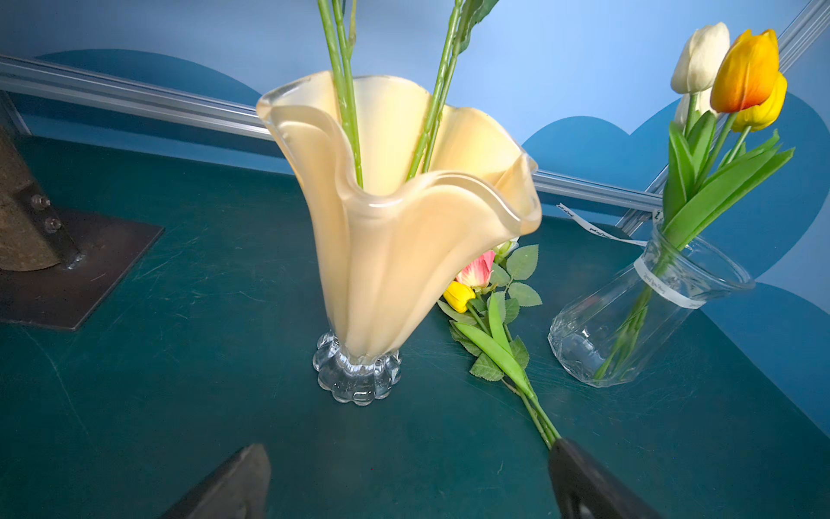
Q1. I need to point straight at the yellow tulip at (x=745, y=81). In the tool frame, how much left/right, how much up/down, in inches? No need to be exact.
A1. right 9 in and up 4 in

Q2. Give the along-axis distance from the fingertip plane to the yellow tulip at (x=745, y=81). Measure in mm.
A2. 171 mm

